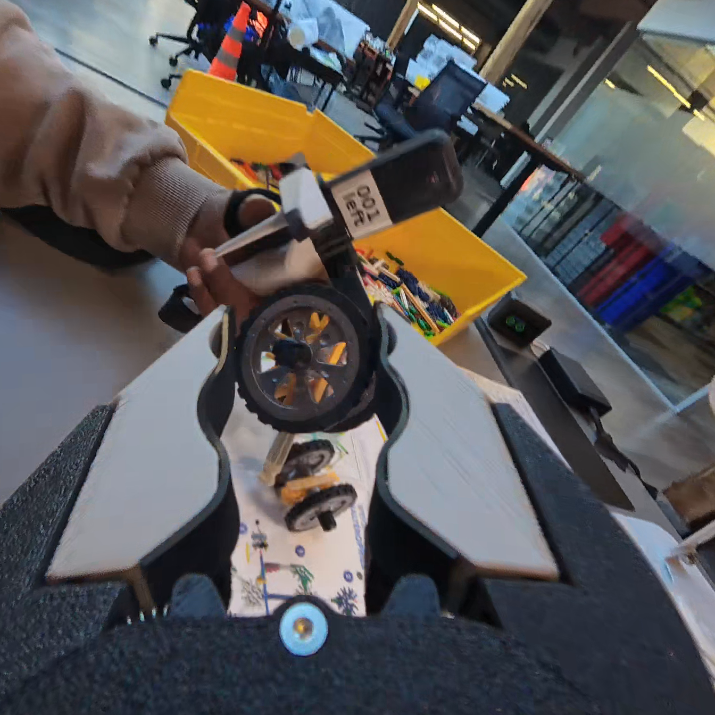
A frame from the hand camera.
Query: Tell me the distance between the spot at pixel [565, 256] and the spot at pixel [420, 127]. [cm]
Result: Estimated: 261.2 centimeters.
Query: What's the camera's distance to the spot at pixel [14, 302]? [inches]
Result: Depth: 10.1 inches.
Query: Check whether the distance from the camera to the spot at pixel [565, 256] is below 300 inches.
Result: yes
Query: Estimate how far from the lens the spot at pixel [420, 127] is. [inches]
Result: About 139.9 inches.
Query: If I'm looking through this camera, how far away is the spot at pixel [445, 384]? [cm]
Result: 10.1 centimeters, roughly.
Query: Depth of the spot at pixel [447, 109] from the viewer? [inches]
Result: That's 137.2 inches.
